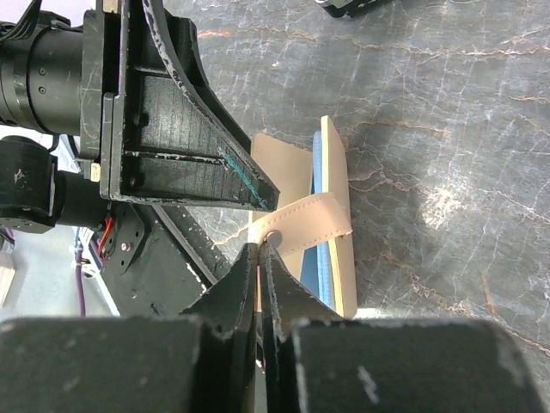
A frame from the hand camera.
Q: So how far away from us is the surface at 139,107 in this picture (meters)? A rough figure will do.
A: Measured from the camera, the surface at 139,107 is 0.17 m away.
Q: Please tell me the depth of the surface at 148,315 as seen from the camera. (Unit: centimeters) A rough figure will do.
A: The surface at 148,315 sits 37 cm from the camera.
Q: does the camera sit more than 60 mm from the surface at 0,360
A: no
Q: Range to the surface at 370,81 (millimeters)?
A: Measured from the camera, the surface at 370,81 is 260 mm away.
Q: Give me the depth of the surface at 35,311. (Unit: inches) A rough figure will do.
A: The estimated depth of the surface at 35,311 from the camera is 22 in.
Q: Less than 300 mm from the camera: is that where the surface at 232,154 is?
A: yes
